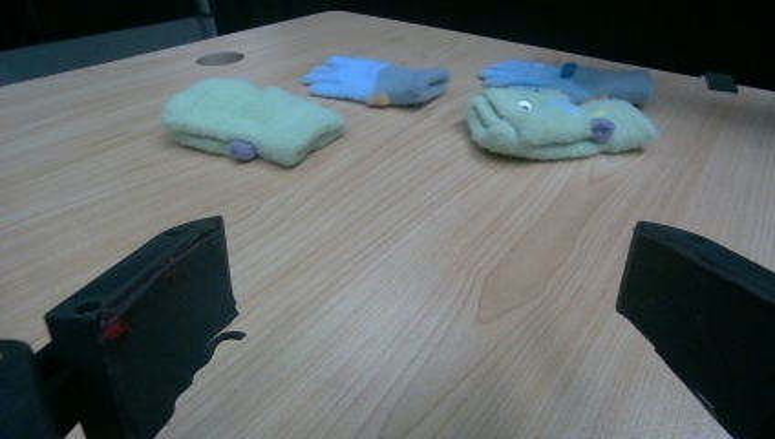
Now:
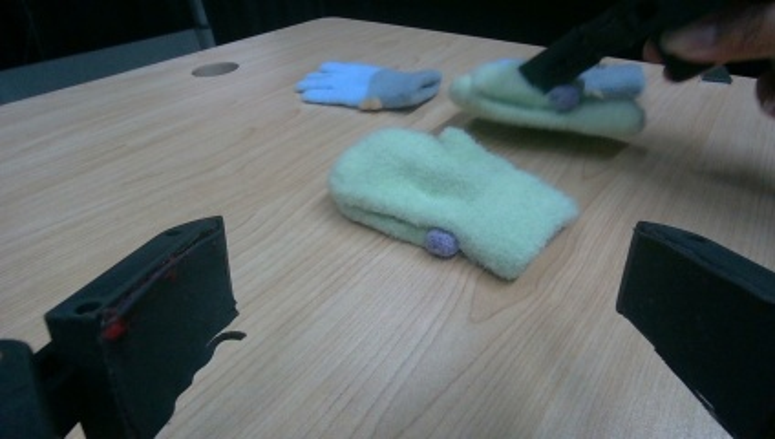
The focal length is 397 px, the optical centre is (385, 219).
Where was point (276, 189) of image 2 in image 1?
[283, 181]
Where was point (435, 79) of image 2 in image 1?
[444, 77]
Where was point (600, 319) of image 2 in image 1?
[607, 323]
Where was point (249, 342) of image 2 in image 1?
[255, 336]
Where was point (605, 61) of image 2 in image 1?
[612, 66]
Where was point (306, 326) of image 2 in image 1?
[313, 320]
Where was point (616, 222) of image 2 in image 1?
[624, 227]
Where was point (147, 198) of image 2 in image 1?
[151, 186]
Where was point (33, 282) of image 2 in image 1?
[35, 267]
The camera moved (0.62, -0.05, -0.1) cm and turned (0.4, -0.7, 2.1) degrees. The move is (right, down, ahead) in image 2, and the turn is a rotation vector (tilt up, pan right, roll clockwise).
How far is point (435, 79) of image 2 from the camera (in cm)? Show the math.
Same point in image 1: (444, 77)
Lens distortion: small
Corrected for the turn = (444, 77) rotated by (-0.4, 0.7, -2.1) degrees = (444, 78)
Shift in x = 444 - 435 = 9 px, too small to triangulate
Depth ≈ 32.5 cm
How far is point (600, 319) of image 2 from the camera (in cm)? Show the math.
Same point in image 1: (607, 323)
Lens distortion: small
Corrected for the turn = (607, 323) rotated by (-0.4, 0.7, -2.1) degrees = (618, 318)
Shift in x = 618 - 600 = 18 px
Pixels from centre = 618 - 385 = 233 px
Depth = (focal length × move right - pixels from centre × move ahead) / shift = (397 × 0.62 - 233 × (-0.1)) / 18 = (246.14 - (-23.3)) / 18 = 269.44 / 18 = 15.0 cm
